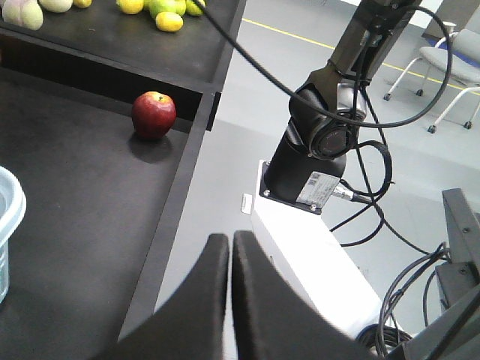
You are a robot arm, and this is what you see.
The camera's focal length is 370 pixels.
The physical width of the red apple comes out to 7.7 cm.
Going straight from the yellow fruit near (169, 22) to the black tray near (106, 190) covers 66.5 cm.
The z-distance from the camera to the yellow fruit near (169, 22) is 105.6 cm.
